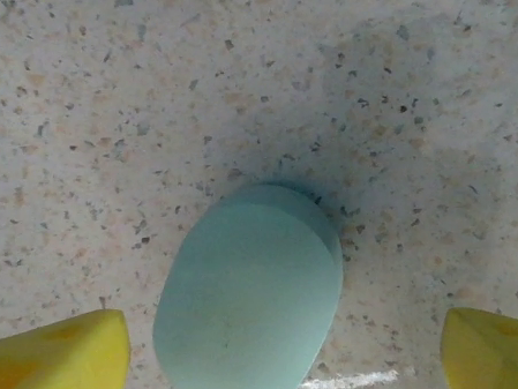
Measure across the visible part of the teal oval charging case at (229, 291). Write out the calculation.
Physical size: about 4.0 cm
Edge pixels: (172, 268), (327, 331)
Apparent size = sqrt((327 - 172)^2 + (331 - 268)^2) = 167 px
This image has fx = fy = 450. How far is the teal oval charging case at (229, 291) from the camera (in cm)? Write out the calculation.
Distance = focal length * physical size / apparent size = 450 * 4.0 / 167 = 10.8 cm
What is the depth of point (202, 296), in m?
0.108
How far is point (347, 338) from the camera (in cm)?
12.9
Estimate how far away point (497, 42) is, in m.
0.106
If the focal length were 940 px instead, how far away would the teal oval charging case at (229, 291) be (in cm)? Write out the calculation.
Distance = focal length * physical size / apparent size = 940 * 4.0 / 167 = 22.5 cm
